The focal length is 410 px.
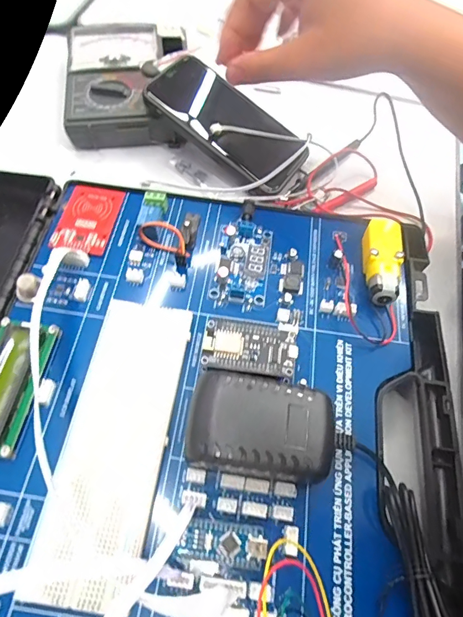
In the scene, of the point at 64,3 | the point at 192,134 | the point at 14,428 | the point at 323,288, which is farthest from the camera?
the point at 64,3

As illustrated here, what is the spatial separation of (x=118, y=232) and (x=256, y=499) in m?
0.208

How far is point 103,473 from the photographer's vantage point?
22.7 cm

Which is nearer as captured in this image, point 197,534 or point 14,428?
point 197,534

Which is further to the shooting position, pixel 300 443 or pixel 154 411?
pixel 154 411

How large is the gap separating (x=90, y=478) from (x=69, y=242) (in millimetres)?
164

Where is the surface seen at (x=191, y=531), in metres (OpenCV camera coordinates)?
(-0.020, 0.114, 0.209)

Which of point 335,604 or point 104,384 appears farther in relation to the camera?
point 104,384

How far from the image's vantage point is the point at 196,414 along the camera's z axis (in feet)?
0.718

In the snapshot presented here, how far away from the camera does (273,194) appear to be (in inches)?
14.61

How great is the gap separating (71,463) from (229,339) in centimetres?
11.3

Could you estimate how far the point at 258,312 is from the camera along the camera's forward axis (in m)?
0.283

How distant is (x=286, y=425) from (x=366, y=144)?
32.6 centimetres

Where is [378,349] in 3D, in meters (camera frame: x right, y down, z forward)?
(0.099, 0.027, 0.276)

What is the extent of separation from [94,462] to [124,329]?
0.265ft

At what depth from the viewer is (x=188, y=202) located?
1.067 feet

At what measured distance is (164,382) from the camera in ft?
0.852

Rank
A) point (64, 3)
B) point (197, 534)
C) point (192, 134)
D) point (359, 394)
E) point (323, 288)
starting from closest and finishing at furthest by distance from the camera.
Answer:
1. point (197, 534)
2. point (359, 394)
3. point (323, 288)
4. point (192, 134)
5. point (64, 3)

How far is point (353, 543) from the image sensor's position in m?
0.221

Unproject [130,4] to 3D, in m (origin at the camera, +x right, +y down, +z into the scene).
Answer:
(-0.149, -0.449, 0.603)

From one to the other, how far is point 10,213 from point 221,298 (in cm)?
19.3

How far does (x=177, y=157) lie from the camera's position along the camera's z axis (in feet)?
1.303

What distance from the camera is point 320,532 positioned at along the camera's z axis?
22.3cm
